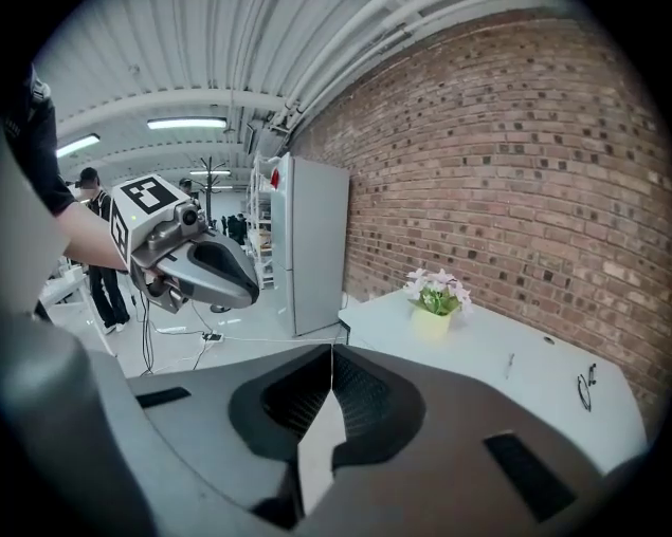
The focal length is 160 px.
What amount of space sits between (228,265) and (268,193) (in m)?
2.45

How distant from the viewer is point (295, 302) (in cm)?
134.1

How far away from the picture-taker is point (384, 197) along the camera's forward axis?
1.10 metres

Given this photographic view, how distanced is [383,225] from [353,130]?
996mm

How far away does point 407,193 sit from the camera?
941 mm

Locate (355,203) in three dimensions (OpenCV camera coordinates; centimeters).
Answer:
(17.3, -58.8, 137.9)

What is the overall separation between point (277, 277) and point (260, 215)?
1448mm

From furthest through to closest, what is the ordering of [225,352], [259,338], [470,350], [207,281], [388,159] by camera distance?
1. [259,338]
2. [225,352]
3. [388,159]
4. [470,350]
5. [207,281]

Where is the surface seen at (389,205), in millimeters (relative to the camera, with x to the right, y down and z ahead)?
(389, -453, 1076)

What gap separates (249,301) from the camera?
0.15 meters

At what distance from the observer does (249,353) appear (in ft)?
3.83

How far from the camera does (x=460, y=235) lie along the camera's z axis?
0.71 metres

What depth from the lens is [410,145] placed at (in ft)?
2.77

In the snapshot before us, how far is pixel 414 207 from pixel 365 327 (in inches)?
32.13

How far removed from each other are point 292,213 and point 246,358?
1229 mm

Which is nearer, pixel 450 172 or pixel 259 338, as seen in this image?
pixel 450 172

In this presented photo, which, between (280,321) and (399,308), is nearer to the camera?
(399,308)

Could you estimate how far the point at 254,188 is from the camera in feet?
8.80

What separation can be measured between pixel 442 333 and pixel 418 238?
25.79 inches

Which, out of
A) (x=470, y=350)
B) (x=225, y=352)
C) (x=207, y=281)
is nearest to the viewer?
(x=207, y=281)

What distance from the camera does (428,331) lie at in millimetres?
461

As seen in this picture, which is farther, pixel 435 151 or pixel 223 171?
pixel 223 171

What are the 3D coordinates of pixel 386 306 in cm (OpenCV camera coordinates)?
(21.6, 16.0, 65.4)
